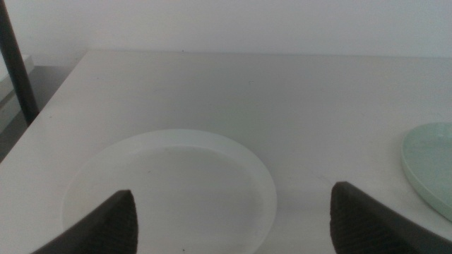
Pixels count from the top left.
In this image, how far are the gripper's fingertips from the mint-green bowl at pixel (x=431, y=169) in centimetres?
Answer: 34.3 cm
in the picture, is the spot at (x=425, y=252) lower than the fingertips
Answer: yes
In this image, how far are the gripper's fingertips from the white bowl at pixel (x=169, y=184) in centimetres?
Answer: 22.2 cm
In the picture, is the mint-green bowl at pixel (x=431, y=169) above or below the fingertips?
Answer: above
